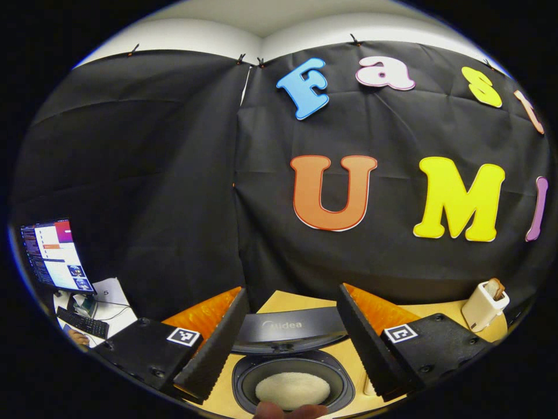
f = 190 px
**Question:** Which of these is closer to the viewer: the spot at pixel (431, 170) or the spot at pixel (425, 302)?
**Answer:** spot at pixel (431, 170)

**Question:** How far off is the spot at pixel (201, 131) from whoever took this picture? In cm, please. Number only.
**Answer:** 63.6

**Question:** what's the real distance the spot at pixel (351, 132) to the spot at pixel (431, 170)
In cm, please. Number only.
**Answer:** 29.3

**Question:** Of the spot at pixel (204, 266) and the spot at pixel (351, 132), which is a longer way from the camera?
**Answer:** spot at pixel (204, 266)

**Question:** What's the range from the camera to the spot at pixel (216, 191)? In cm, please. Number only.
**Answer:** 72.3

